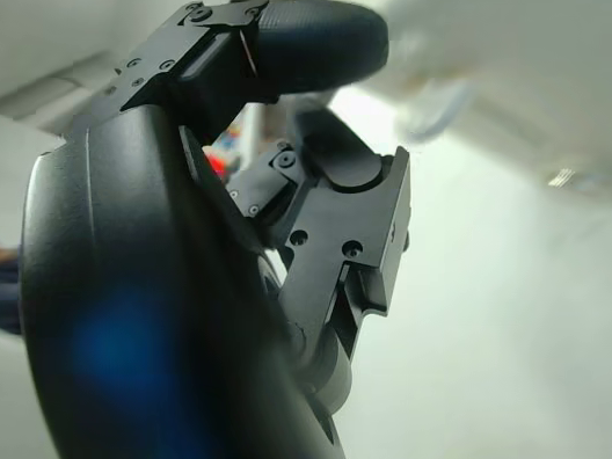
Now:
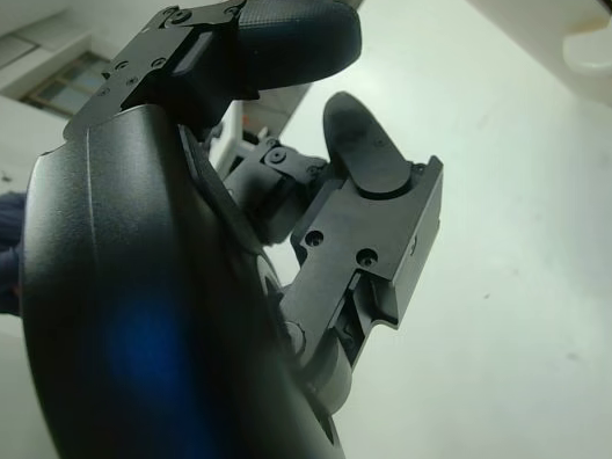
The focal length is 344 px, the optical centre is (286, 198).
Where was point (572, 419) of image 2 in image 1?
out of view
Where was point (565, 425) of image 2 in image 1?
out of view
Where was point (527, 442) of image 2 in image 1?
out of view
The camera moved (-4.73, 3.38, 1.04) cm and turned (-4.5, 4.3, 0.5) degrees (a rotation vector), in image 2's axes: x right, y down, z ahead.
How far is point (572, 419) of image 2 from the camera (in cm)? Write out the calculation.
Same point in image 1: out of view, so can't triangulate
Depth ≈ 15.6 cm
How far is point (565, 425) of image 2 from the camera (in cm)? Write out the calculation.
Same point in image 1: out of view, so can't triangulate
Depth ≈ 15.8 cm
